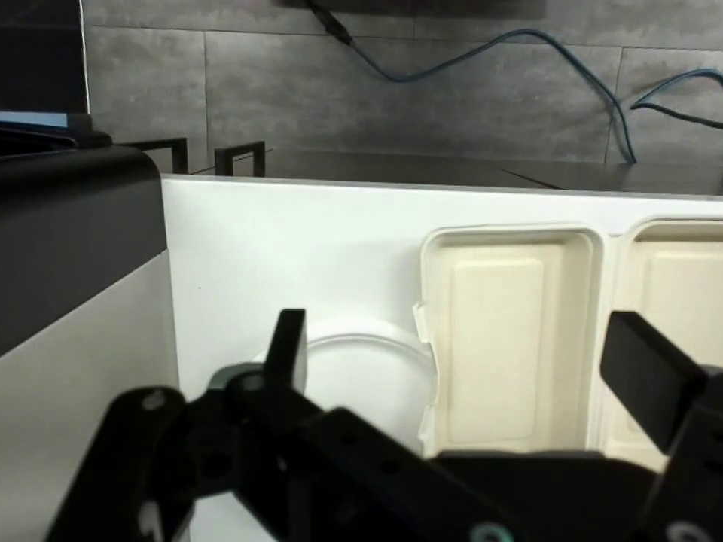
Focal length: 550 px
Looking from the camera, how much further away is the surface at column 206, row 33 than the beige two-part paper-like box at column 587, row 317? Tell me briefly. The surface at column 206, row 33 is 75.4 cm farther back.
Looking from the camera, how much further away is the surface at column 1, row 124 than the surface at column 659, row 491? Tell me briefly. The surface at column 1, row 124 is 32.5 cm farther back.
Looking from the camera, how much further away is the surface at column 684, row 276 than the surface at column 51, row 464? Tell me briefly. The surface at column 684, row 276 is 16.1 cm farther back.
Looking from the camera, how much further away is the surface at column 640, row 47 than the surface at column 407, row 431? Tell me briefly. The surface at column 640, row 47 is 71.6 cm farther back.
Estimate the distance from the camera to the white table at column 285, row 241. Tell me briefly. About 45.6 cm.
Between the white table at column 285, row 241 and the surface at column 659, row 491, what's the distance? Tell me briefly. Around 39.7 cm.
